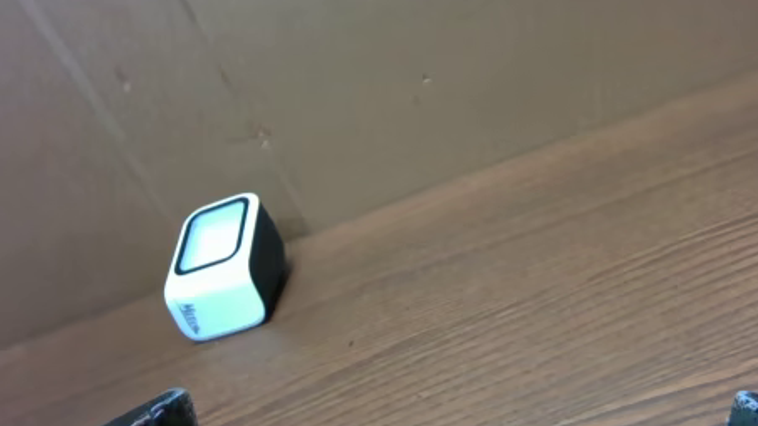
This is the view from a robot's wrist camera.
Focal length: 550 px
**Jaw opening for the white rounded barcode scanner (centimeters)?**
11.5

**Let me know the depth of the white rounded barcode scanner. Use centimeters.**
48.9

